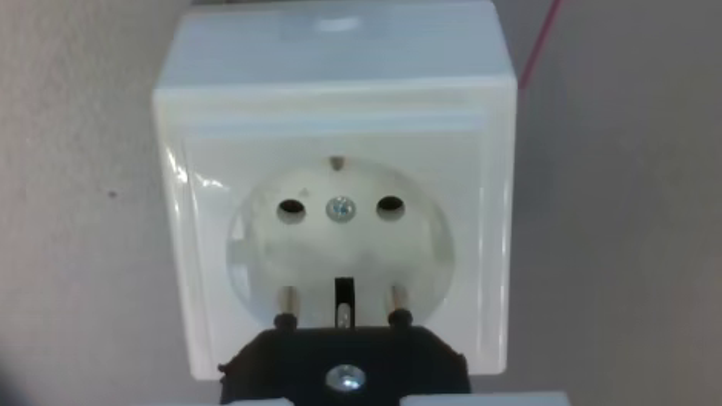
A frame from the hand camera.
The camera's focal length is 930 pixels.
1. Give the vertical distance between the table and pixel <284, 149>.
2.0 inches.
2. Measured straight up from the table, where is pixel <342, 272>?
1.4 inches.
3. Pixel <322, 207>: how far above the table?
1.3 inches.
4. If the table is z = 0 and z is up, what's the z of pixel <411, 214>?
1.4 inches.
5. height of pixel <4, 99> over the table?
0.0 inches.
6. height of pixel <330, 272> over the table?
1.4 inches.
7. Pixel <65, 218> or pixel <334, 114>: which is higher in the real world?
Pixel <334, 114>.
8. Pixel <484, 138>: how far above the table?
1.9 inches.
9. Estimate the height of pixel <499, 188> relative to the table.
1.9 inches.
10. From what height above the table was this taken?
7.4 inches.
